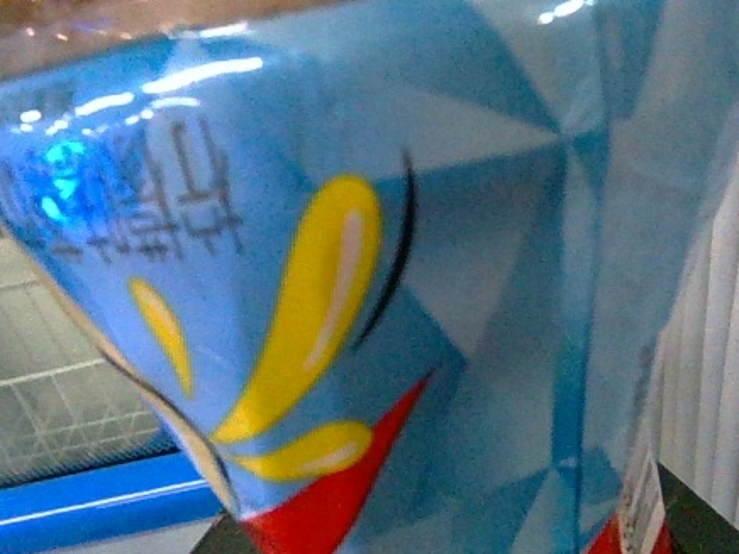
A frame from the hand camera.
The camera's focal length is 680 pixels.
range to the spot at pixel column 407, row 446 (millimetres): 60
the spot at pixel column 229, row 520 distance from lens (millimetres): 77
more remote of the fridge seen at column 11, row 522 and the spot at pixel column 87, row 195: fridge seen at column 11, row 522
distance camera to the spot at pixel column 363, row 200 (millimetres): 52
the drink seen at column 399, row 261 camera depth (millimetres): 54
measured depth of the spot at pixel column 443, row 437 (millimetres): 61
